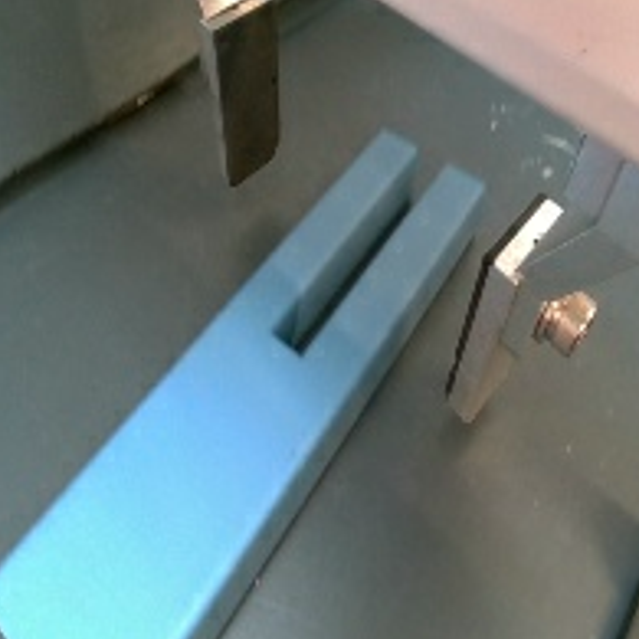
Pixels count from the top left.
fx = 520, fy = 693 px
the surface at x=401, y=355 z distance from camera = 5.9 in
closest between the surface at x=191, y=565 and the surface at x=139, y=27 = the surface at x=191, y=565
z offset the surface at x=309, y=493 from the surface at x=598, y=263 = 1.3 in
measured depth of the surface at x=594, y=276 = 3.7 in
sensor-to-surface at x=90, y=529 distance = 4.2 in
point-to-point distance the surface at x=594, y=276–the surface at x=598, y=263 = 0.1 in
